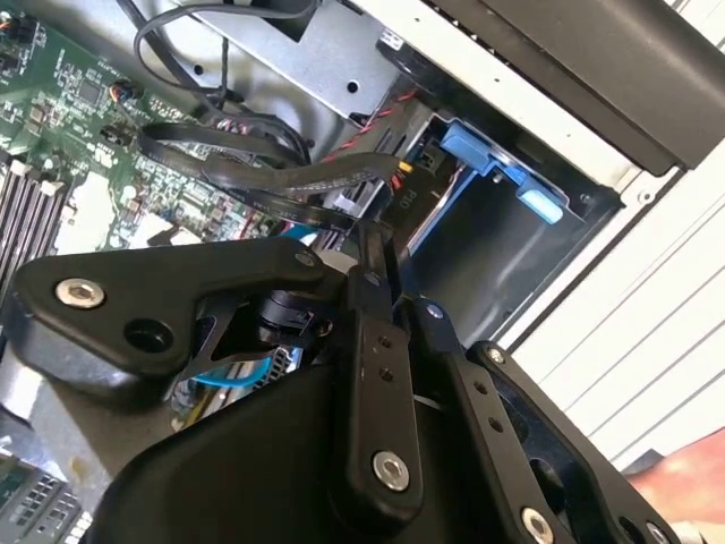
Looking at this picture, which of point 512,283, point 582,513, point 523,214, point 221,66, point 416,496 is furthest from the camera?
point 221,66

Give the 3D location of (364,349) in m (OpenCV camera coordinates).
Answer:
(0.001, 0.016, 0.088)

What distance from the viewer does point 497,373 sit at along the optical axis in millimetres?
110

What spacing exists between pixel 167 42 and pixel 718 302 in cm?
42.6

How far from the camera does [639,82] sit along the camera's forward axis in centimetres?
12.6

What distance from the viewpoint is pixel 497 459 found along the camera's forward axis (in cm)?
7.5

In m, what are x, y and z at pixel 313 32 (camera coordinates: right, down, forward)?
(-0.020, -0.100, 0.187)

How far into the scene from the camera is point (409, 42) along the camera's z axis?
125mm

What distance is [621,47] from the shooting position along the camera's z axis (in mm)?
123

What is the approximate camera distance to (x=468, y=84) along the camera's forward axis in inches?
5.08

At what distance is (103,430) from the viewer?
0.214 ft

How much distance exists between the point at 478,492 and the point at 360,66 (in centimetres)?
17.3

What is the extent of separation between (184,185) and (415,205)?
197mm

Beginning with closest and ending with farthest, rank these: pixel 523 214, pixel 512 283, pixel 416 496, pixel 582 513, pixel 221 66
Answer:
1. pixel 416 496
2. pixel 582 513
3. pixel 512 283
4. pixel 523 214
5. pixel 221 66

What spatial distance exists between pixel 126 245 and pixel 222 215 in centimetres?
7.8

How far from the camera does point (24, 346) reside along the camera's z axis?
6.6cm

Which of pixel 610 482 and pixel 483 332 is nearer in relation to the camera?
pixel 610 482

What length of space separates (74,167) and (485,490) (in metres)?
0.328

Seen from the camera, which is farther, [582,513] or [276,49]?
[276,49]

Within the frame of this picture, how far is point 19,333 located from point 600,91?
147 mm

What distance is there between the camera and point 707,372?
14.31 inches

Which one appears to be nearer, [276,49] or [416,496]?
[416,496]

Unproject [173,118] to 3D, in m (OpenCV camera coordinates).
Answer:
(-0.119, -0.096, 0.284)
